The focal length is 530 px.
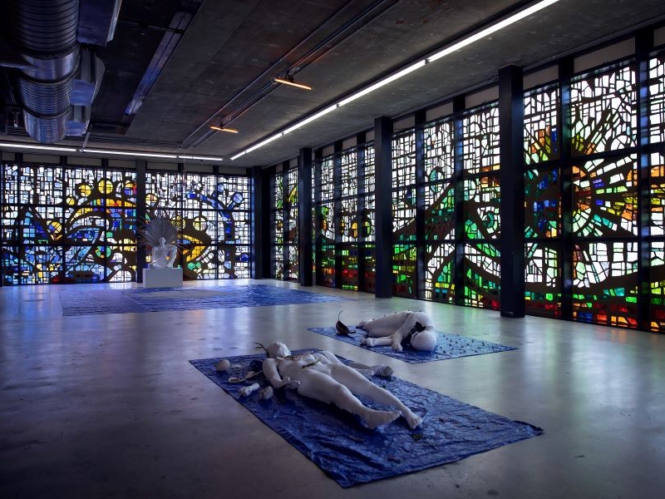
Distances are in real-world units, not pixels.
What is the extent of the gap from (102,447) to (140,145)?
1485cm

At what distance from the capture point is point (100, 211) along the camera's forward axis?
18.9 m

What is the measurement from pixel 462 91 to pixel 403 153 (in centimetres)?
252

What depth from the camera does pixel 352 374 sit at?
4.10 meters

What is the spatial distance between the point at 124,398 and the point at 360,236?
11.1 metres

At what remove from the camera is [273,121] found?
13.7 metres

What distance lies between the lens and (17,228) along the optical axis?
17.8 m

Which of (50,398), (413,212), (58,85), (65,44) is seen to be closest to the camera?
(50,398)

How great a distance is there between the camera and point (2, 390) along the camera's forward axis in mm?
4673

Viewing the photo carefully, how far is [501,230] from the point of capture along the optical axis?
30.8 ft

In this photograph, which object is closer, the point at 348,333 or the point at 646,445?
the point at 646,445

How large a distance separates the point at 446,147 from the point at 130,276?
12890mm

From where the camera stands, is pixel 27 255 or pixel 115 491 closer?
pixel 115 491

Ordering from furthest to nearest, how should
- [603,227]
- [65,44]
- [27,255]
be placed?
[27,255] → [603,227] → [65,44]

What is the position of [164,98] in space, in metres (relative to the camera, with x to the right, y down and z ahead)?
(-3.64, -3.27, 11.61)

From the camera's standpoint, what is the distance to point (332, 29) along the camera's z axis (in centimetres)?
808

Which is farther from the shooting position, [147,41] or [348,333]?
[147,41]

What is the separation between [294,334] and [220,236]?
45.0 feet

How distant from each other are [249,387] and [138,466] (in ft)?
4.87

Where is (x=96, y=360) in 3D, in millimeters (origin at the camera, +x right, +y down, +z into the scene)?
(-2573, 1213, 5867)

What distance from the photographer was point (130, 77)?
10.7 metres

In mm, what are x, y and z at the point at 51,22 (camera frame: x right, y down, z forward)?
(-2593, -2096, 4961)

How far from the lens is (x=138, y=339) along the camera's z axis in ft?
23.5
